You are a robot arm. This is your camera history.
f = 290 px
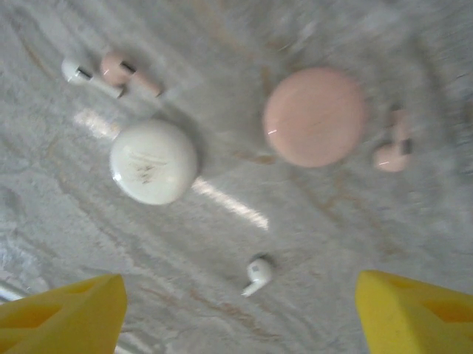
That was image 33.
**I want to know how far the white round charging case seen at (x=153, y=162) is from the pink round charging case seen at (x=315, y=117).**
88 millimetres or so.

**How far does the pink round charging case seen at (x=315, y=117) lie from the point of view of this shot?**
I'd estimate 136 millimetres.

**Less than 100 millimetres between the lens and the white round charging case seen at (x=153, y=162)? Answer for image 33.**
no

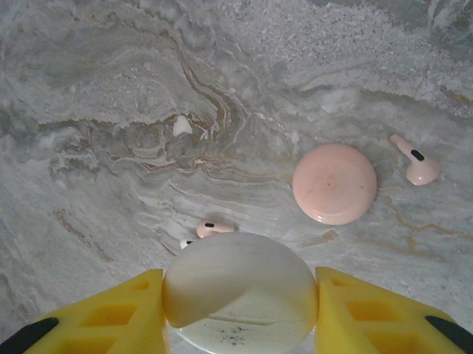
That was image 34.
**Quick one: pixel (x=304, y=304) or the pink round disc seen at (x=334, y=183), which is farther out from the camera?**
My answer is the pink round disc seen at (x=334, y=183).

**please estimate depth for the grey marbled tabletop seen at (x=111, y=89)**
Its depth is about 304 millimetres.

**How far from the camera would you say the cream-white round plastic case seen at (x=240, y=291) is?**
The cream-white round plastic case seen at (x=240, y=291) sits about 76 millimetres away.

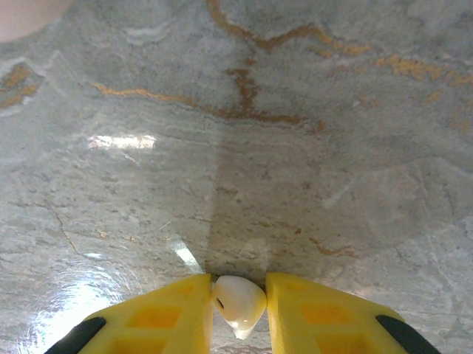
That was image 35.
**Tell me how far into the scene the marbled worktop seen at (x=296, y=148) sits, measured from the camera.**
Close to 64 millimetres.

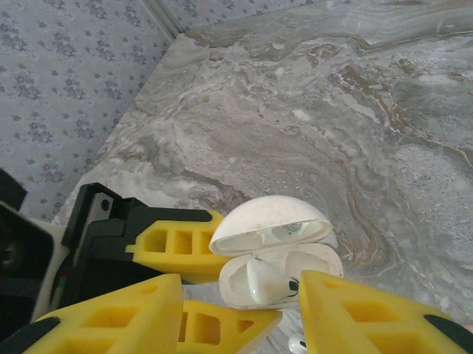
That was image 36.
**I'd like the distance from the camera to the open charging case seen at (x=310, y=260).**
Around 110 millimetres.

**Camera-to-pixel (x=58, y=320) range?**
64 millimetres or so.

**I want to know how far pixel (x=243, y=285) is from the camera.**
Around 112 millimetres.

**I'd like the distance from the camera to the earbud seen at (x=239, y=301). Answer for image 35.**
84 millimetres or so.

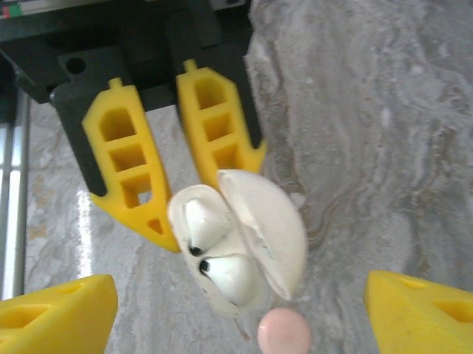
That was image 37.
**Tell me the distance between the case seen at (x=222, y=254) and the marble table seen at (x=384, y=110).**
About 381 millimetres apart.

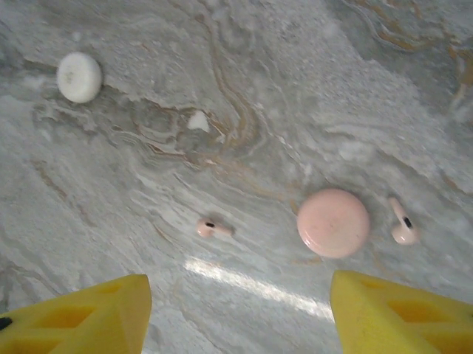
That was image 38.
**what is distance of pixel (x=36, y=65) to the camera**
333 millimetres from the camera.

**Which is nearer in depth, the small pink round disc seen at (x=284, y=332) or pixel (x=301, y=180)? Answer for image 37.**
Pretty sure it's the small pink round disc seen at (x=284, y=332).

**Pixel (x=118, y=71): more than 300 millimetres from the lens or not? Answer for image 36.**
yes

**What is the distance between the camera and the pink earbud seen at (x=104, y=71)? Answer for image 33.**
Looks like 150 millimetres.

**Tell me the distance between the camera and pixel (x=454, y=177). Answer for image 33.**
The camera is 159 millimetres from pixel (x=454, y=177).

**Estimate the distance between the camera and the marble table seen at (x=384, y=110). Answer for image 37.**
Its depth is about 394 millimetres.

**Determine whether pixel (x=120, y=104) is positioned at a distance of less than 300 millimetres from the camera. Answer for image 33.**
yes

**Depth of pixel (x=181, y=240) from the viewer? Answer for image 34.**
Close to 253 millimetres.

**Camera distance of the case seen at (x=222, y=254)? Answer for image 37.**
I'd say 96 millimetres.

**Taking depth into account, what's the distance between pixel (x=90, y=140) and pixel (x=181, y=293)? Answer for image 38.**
About 186 millimetres.

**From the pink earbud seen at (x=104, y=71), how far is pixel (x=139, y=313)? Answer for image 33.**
180 millimetres

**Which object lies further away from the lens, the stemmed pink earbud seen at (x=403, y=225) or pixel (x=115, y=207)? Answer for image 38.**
The farther one is pixel (x=115, y=207).

